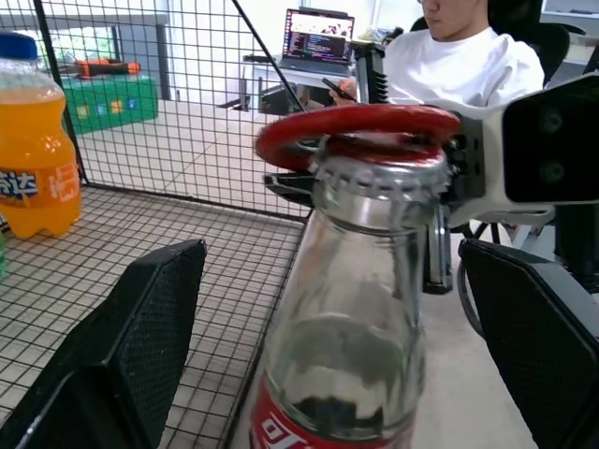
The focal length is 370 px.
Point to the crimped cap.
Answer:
[380,176]

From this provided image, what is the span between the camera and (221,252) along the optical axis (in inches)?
13.33

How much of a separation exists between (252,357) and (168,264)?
18.2 cm

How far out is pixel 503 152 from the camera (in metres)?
0.141

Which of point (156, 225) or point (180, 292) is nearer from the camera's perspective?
point (180, 292)

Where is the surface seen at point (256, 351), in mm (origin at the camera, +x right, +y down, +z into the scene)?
(-30, 85, 245)

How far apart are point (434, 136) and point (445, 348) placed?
0.752 feet

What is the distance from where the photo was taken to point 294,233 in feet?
1.228

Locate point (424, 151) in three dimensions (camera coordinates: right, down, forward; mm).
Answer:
(24, -14, 73)

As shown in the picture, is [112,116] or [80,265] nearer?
[80,265]

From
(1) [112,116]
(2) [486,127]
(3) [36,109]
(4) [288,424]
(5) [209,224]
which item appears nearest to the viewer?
(4) [288,424]

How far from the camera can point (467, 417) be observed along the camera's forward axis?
0.711 feet

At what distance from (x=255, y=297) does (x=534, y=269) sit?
235 millimetres

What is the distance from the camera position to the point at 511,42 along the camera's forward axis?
3.017 ft

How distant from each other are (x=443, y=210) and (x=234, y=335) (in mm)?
169

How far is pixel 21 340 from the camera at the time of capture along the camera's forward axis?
23.7 centimetres

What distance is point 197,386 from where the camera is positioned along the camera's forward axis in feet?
0.717

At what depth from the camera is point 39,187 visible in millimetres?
316
